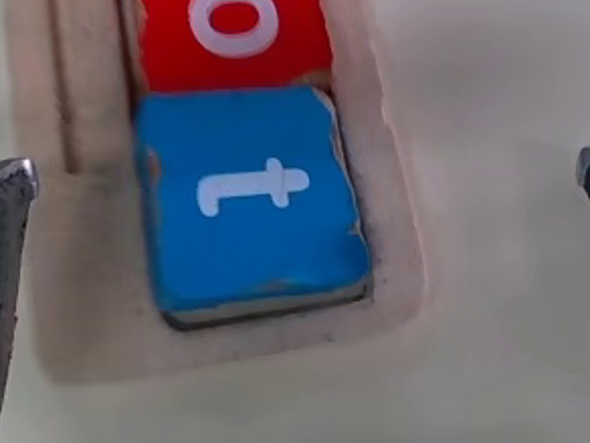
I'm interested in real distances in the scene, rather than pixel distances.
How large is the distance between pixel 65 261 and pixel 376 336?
1.84 inches

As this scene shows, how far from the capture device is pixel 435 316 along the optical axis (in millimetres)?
123

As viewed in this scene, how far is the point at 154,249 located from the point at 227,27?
0.121 ft

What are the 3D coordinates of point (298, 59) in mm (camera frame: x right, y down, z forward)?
(0, -25, 122)

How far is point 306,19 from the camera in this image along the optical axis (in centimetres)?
12.5

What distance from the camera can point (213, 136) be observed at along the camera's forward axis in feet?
0.381

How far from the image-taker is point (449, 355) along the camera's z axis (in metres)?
0.122

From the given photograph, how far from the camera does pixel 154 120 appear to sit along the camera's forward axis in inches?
4.56

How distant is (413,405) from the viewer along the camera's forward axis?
4.73 inches

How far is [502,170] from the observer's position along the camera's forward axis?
0.131 meters

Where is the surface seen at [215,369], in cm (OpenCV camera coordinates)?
(-1.1, 2.1, 11.6)

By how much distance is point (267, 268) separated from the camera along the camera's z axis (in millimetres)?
113

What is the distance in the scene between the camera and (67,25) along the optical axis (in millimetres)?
125

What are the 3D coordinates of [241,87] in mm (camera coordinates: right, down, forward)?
(-8, -20, 120)

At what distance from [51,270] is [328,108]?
0.156 feet

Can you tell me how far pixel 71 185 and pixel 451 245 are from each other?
0.192 feet

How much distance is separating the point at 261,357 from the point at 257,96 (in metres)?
0.038

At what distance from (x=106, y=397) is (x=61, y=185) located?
0.031m
